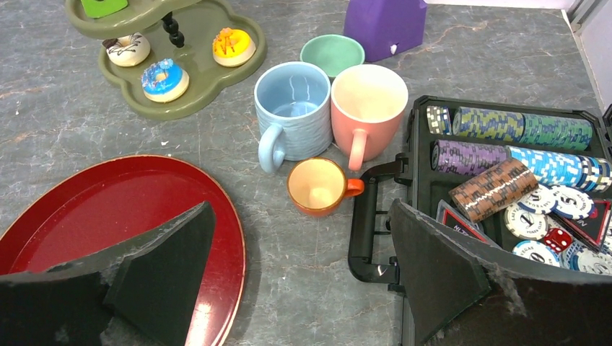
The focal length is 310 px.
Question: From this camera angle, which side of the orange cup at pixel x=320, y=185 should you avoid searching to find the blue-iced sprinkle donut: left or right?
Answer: right

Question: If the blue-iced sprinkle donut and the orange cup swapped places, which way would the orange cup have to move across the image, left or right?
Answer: left

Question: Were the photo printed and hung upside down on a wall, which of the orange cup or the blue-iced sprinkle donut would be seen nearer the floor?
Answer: the blue-iced sprinkle donut

